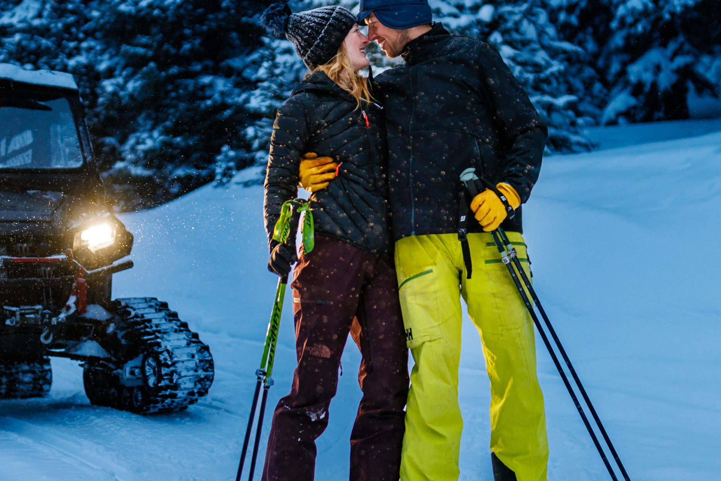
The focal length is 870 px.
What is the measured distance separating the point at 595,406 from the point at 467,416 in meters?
0.84

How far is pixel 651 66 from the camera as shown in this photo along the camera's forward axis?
2116 centimetres

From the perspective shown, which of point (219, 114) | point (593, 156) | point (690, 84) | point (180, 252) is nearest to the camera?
point (180, 252)

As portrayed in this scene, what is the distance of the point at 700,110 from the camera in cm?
2324

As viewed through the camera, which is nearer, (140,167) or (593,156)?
(593,156)

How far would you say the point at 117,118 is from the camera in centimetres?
1568

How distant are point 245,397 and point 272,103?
26.2 ft

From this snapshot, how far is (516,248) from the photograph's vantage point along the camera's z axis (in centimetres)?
335

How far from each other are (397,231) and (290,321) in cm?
498

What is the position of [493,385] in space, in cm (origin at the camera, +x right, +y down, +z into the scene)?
(50, 55, 337)

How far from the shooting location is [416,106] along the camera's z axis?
131 inches

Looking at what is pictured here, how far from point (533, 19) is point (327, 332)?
42.5ft

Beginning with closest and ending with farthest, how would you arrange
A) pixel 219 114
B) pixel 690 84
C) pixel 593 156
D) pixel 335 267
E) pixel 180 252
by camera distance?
pixel 335 267 < pixel 180 252 < pixel 593 156 < pixel 219 114 < pixel 690 84

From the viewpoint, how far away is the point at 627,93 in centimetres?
2168

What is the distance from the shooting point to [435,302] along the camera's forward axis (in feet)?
10.5

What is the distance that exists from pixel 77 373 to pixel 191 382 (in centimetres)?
231

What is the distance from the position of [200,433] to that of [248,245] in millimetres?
4926

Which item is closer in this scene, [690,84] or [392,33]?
[392,33]

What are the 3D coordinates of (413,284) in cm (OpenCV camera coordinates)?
(19, 16, 322)

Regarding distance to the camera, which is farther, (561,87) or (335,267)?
(561,87)

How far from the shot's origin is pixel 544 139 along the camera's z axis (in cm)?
333

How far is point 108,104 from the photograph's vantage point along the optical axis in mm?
15349

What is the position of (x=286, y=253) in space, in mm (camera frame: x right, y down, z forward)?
(-262, 47, 3059)
